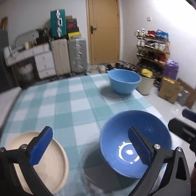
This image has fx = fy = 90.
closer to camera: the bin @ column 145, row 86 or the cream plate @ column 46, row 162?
the cream plate

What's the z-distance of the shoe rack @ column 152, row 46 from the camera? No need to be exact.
121 centimeters

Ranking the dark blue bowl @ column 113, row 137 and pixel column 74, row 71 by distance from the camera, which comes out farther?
pixel column 74, row 71

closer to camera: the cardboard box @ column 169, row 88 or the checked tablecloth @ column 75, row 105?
the checked tablecloth

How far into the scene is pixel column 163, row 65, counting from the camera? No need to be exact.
118 centimeters

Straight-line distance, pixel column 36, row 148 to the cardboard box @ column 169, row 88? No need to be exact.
147 centimeters

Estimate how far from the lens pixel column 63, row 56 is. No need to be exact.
150 centimeters

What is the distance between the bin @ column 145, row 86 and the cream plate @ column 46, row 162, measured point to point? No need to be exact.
130 centimeters

